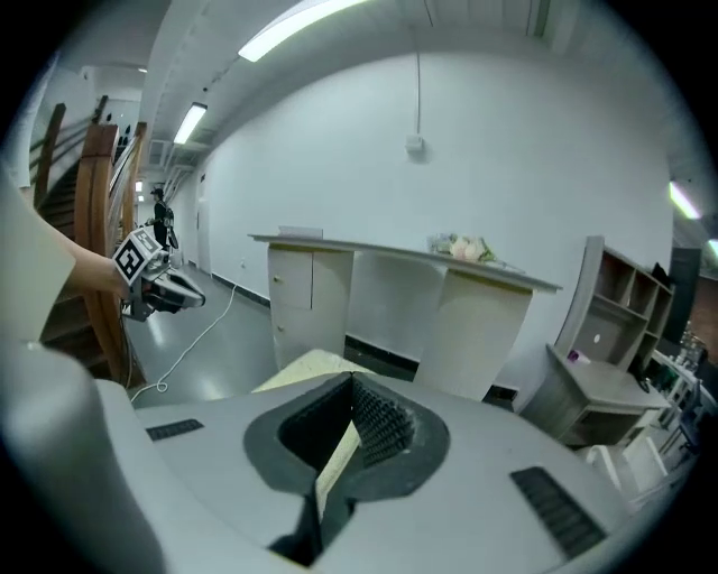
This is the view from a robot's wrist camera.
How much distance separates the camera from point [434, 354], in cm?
50.8
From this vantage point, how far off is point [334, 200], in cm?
98.8
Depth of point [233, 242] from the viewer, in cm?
162.5
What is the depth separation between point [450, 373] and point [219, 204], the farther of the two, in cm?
125.9
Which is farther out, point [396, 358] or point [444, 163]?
point [396, 358]
